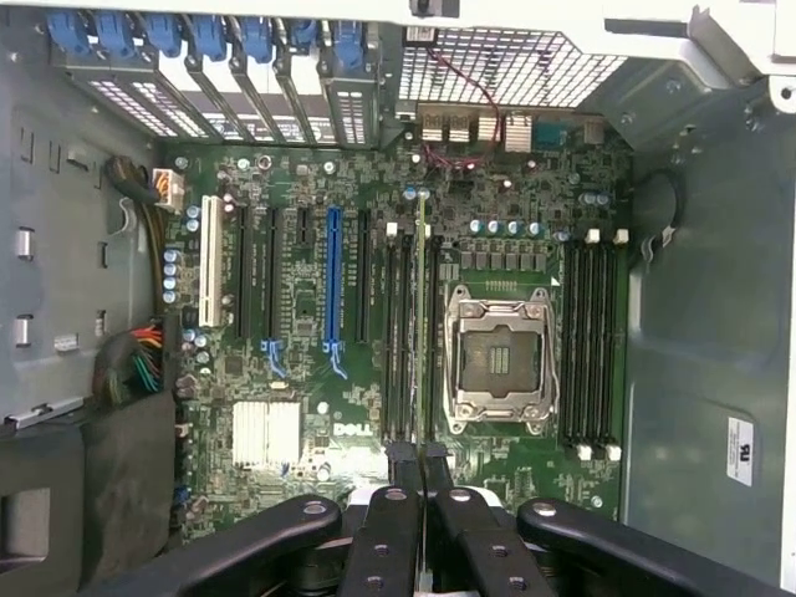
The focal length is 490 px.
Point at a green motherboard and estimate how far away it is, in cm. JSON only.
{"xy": [352, 260], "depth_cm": 33.9}
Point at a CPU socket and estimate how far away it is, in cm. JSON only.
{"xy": [501, 379], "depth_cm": 34.2}
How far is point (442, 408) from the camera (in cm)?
34.2
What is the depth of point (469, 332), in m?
0.340
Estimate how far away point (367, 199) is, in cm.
34.0
